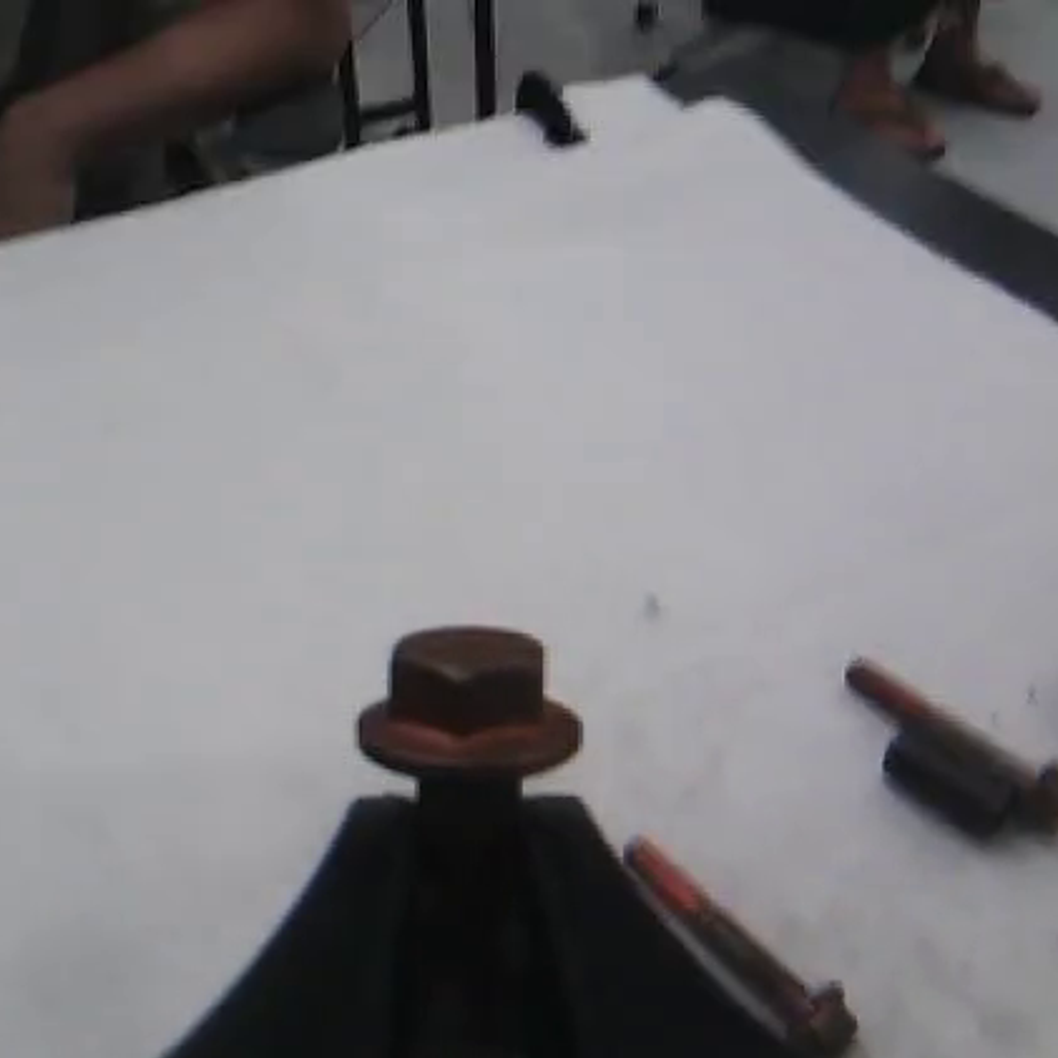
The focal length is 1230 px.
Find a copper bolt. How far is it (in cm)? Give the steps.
Pixel: (818, 1019)
Opposite edges: (641, 838), (849, 1046)
Size in pixels = √((849 − 641)² + (1046 − 838)²) = 294 px
Real size ≈ 7.7 cm
Depth = focal length × real size ÷ size in pixels = 1230 × 7.7 ÷ 294 = 32.2 cm
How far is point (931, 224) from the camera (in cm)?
62.5
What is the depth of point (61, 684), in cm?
41.7
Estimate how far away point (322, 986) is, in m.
0.082
